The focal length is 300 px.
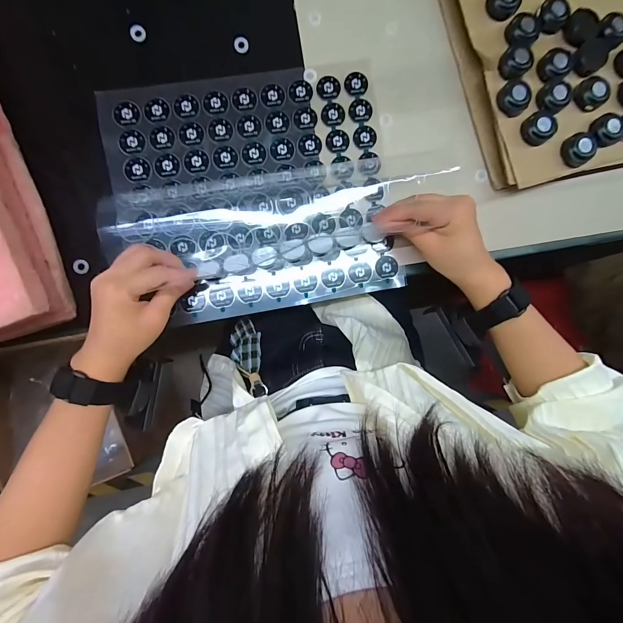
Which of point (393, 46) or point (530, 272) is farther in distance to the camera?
point (530, 272)

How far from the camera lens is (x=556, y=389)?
272 mm

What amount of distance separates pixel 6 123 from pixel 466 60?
0.462m

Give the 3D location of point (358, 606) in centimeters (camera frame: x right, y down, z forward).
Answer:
(2.0, 12.5, 12.7)

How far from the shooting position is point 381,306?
441 millimetres

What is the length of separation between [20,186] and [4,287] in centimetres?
11.0

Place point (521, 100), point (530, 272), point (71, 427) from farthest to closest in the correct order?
point (530, 272) → point (521, 100) → point (71, 427)

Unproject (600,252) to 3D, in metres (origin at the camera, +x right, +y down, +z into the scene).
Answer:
(0.505, -0.104, 0.526)

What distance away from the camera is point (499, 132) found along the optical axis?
0.997 ft

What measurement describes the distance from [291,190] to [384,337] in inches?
8.24

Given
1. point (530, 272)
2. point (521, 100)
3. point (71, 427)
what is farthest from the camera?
point (530, 272)

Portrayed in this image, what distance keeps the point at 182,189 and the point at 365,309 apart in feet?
0.897

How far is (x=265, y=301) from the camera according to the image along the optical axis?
1.020 feet

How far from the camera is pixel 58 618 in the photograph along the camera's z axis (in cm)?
17.1

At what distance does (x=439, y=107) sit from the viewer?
0.316 metres

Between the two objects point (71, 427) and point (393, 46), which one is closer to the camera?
point (71, 427)

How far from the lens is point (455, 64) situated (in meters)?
0.316

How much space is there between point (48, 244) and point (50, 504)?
0.737 feet

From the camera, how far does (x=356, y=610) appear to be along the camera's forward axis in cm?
12.6

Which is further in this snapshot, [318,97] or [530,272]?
[530,272]

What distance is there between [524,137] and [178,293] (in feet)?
1.223

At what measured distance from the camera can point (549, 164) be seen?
1.004ft

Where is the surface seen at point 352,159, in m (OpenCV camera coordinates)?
(0.043, -0.159, 0.313)
